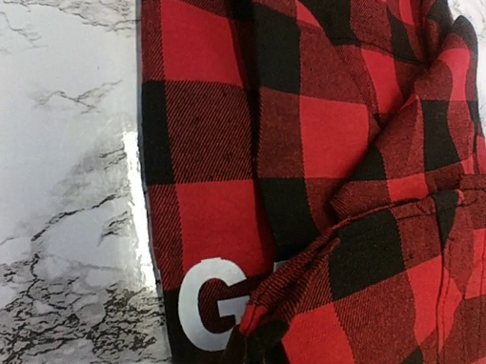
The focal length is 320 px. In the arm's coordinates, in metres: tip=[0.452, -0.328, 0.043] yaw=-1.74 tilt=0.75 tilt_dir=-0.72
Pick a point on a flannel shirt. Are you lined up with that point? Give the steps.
Flannel shirt: at (311, 93)
Going straight down, the gripper lands at: (231, 322)
Gap right in the image ≈ 0.034 m
Gap up in the image ≈ 0.092 m
Image right, in the arm's axes = (cos(yaw), sin(yaw)) = (cos(-1.74), sin(-1.74)) = (-0.168, -0.986)
Image up, in the arm's axes = (-sin(yaw), cos(yaw)) = (0.986, -0.168)
Move = gap right × image right + gap up × image up = 0.034 × (-0.168, -0.986) + 0.092 × (0.986, -0.168) = (0.085, -0.049) m
Target = tip + move = (0.452, -0.328) + (0.085, -0.049) = (0.537, -0.377) m
Length of the move = √(0.085² + (-0.049)²) = 0.098 m
Lined up (within 0.02 m)? 0.098 ≥ 0.02, so no
